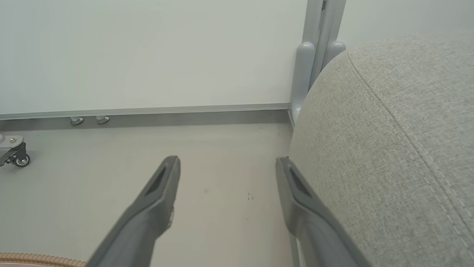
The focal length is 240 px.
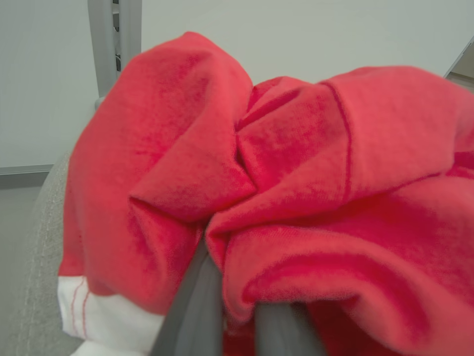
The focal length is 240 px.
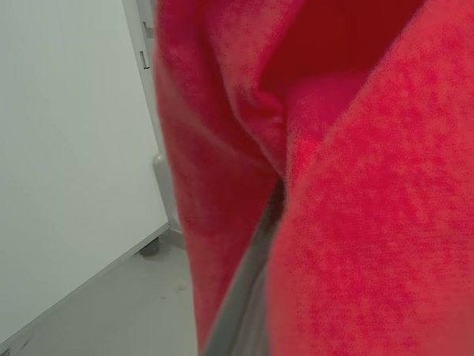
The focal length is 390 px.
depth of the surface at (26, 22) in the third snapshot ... 581 mm
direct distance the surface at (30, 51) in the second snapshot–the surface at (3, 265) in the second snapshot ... 345 mm
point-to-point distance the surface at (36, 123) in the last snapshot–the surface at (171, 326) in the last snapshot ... 425 mm
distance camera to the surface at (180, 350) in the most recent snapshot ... 711 mm
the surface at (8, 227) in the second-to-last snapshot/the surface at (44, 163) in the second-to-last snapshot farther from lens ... the surface at (44, 163) in the second-to-last snapshot
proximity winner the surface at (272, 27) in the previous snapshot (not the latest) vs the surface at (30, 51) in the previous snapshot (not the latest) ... the surface at (30, 51) in the previous snapshot (not the latest)
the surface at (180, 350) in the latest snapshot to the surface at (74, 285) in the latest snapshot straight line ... 225 mm
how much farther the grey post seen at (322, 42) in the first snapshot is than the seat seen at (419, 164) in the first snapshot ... 382 mm
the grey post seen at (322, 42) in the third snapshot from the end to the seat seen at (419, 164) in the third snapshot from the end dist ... 444 mm
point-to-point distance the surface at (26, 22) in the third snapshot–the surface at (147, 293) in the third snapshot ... 546 mm
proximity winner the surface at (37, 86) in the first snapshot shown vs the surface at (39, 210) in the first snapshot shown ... the surface at (39, 210) in the first snapshot shown
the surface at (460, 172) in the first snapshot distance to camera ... 137 mm
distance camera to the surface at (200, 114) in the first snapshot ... 720 mm
